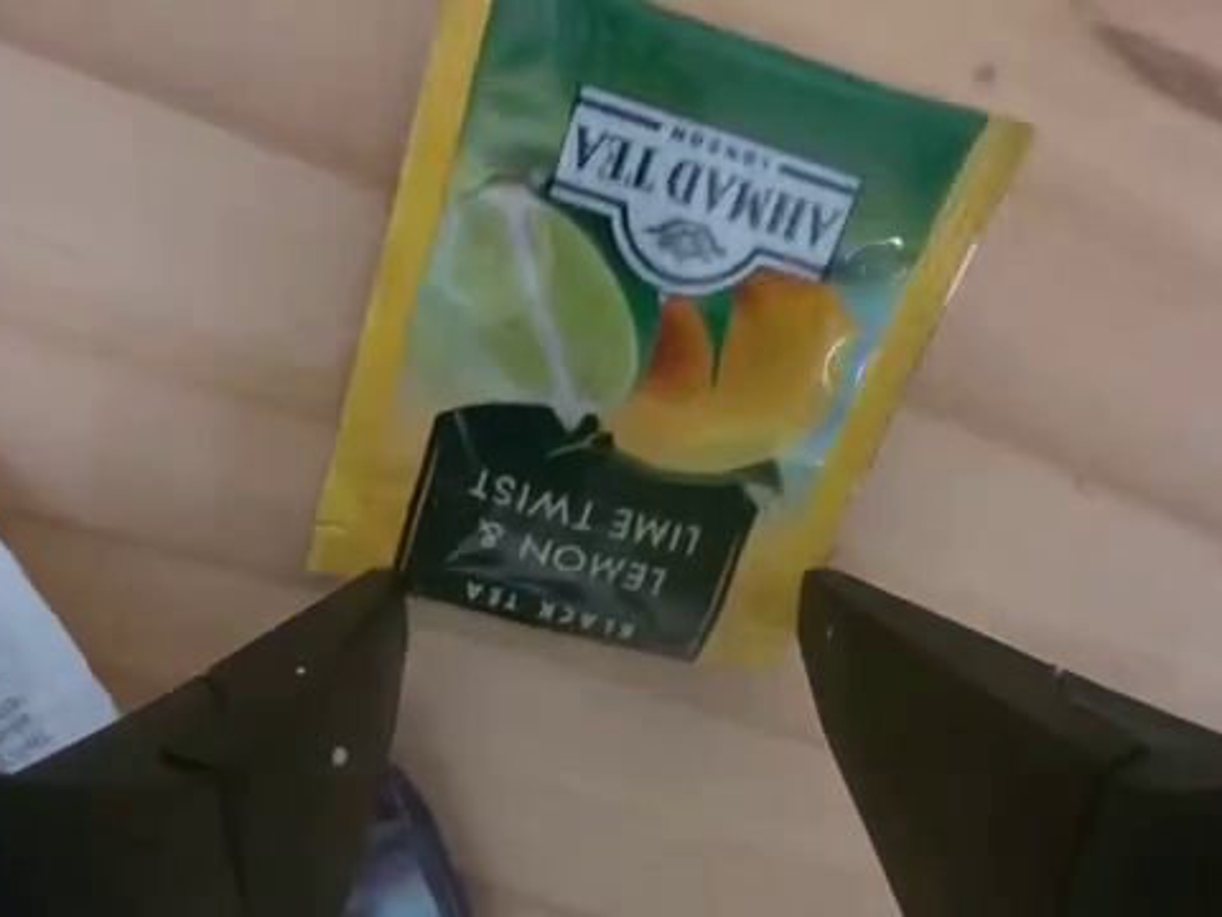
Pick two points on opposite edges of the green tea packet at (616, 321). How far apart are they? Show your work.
Actual size ≈ 6.8 cm
Edge pixels: (382, 261), (897, 394)
Apparent size = √((897 - 382)² + (394 - 261)²) = 532 px
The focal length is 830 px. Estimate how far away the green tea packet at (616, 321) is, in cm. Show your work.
Distance from the camera = focal length × actual size / apparent size = 830 × 6.8 / 532 = 10.6 cm
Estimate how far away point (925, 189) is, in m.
0.10
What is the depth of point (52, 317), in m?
0.10
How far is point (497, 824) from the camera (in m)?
0.12
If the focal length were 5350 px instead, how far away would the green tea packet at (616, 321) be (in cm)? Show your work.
Distance from the camera = focal length × actual size / apparent size = 5350 × 6.8 / 532 = 68.4 cm
